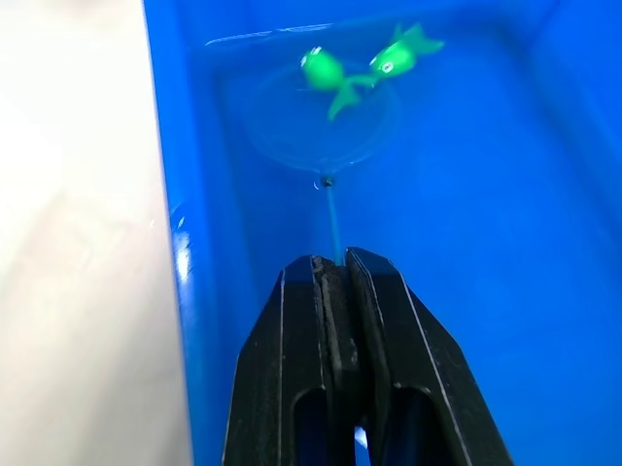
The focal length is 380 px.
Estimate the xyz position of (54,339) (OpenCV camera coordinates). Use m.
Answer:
(-0.111, 0.047, 0.163)

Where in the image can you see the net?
(320, 136)

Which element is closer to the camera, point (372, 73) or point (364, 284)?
point (364, 284)

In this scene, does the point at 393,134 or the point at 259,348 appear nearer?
the point at 259,348

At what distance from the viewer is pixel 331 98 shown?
0.18 meters

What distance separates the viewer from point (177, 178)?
0.10 m

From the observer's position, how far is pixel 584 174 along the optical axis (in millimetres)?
172

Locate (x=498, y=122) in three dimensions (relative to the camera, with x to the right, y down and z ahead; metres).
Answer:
(0.091, -0.052, 0.183)

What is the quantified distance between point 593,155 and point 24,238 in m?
0.27

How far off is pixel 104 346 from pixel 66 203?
76 mm

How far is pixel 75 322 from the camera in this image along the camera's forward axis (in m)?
0.17

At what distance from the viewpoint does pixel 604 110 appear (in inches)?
6.54

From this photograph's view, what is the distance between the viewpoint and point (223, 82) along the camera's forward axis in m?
0.18

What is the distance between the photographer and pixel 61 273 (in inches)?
6.89

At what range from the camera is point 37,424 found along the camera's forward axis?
0.493ft

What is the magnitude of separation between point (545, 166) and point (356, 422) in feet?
0.54

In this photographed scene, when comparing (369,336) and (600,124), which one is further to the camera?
(600,124)

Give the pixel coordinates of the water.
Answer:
(467, 176)

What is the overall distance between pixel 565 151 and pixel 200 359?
0.603 feet
